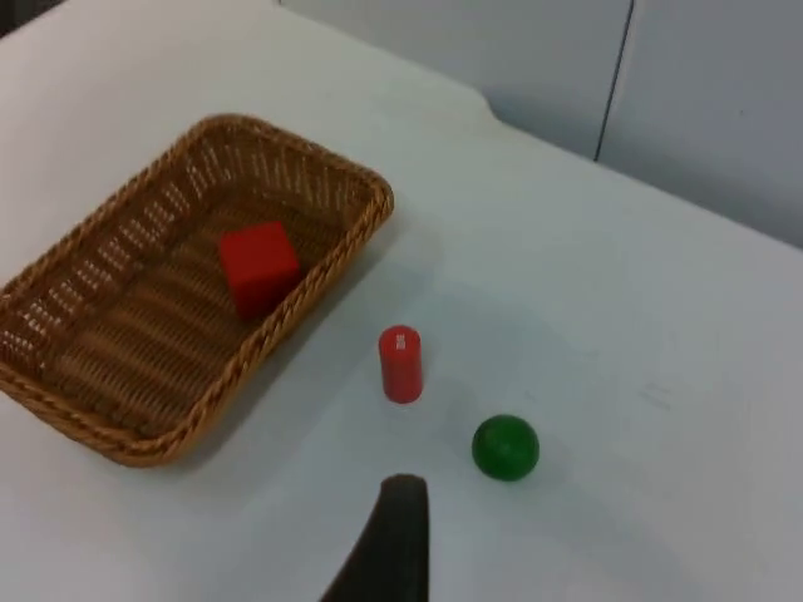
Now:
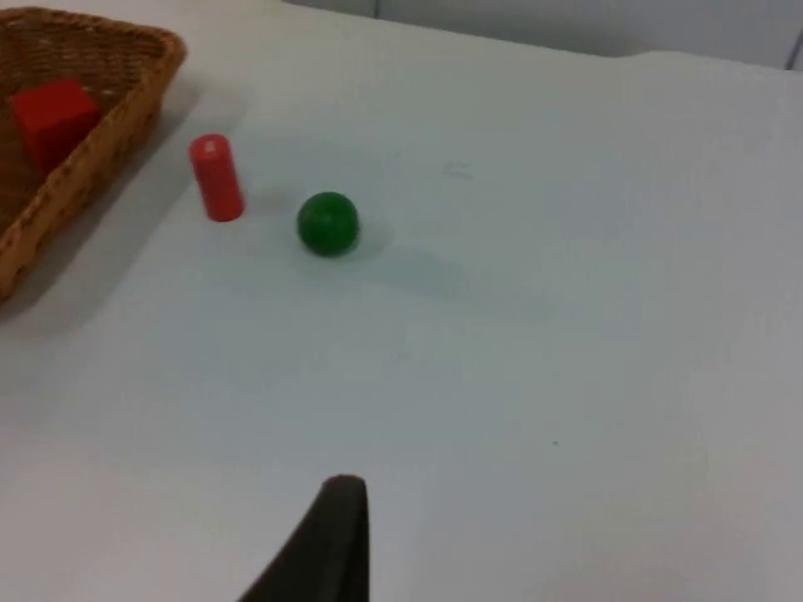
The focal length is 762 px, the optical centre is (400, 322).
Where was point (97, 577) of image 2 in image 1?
out of view
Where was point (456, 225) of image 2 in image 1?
[644, 468]
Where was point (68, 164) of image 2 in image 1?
[262, 334]
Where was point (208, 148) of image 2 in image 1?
[399, 344]
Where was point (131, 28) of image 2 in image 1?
[346, 167]
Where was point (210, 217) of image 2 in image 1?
[387, 397]
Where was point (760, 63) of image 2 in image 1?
out of view
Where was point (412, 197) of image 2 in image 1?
[600, 417]
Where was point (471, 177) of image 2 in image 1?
[671, 405]
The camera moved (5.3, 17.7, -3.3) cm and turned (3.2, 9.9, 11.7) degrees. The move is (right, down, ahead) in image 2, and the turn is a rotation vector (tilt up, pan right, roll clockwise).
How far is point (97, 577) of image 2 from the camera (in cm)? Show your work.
Same point in image 1: out of view, so can't triangulate
Depth ≈ 40.7 cm
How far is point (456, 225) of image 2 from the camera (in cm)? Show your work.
Same point in image 1: (644, 468)
Lens distortion: small
Corrected for the turn = (644, 468) rotated by (-3.2, -9.9, -11.7) degrees = (535, 467)
Disparity in y = 467 - 225 = 242 px
Pixels from centre = 467 - 322 = 145 px
Depth = (focal length * move down - pixels from centre * move ahead) / disparity = (762 * 17.7 - 145 * (-3.3)) / 242 = (13487.4 - (-478.5)) / 242 = 13965.9 / 242 = 57.7 cm
